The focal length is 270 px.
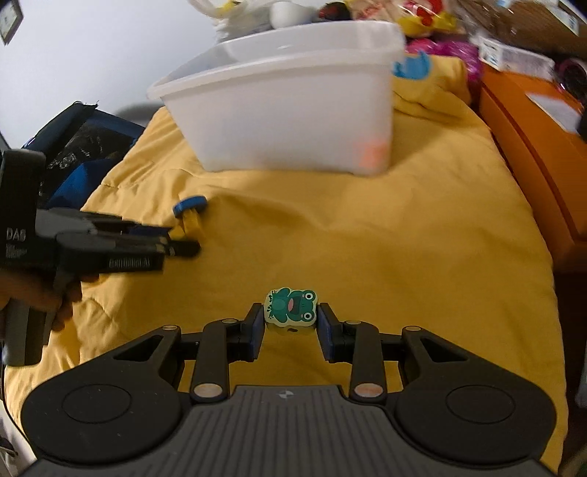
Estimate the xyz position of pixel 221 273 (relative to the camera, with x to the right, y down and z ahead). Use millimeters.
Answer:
(-61, 24, 235)

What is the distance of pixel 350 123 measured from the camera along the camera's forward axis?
8.86 inches

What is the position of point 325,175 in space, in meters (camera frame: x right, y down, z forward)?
(0.037, -0.075, 0.283)

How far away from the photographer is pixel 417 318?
16.7 centimetres

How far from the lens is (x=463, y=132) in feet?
0.886

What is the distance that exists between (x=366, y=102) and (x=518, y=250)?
0.589 feet

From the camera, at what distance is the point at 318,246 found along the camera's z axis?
0.227 meters

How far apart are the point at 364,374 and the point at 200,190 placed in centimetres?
29.7

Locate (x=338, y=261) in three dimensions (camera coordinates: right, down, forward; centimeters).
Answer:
(3.7, 1.2, 21.3)

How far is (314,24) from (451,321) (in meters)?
0.369

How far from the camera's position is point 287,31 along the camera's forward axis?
0.945ft

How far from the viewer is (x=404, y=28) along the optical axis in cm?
34.3

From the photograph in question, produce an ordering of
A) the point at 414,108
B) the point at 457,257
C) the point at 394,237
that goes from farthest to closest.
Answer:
the point at 414,108
the point at 394,237
the point at 457,257

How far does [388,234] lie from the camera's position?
21.6cm

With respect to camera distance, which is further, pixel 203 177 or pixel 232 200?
pixel 203 177

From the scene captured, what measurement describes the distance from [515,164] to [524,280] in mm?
171

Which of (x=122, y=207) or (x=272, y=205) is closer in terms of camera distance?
(x=272, y=205)

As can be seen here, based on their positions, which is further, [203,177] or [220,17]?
[220,17]

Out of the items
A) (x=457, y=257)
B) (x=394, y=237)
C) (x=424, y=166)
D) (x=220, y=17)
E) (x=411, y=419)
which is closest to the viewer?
(x=411, y=419)

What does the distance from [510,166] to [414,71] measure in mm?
179

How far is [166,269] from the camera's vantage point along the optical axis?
0.827 ft

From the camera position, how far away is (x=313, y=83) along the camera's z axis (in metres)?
0.199
